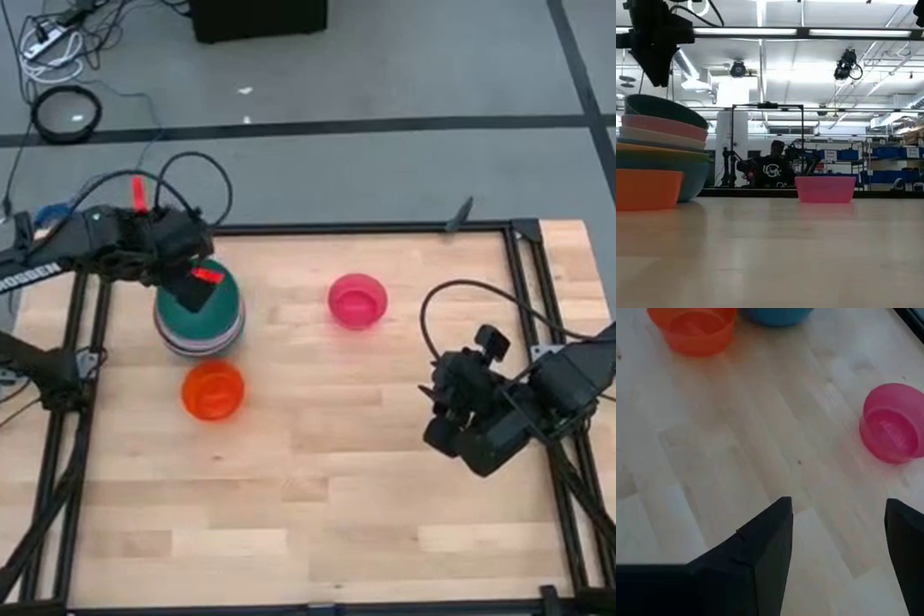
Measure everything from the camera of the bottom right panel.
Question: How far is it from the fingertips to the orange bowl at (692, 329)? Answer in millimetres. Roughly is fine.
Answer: 436 mm

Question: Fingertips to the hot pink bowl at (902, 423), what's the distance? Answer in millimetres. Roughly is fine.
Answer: 355 mm

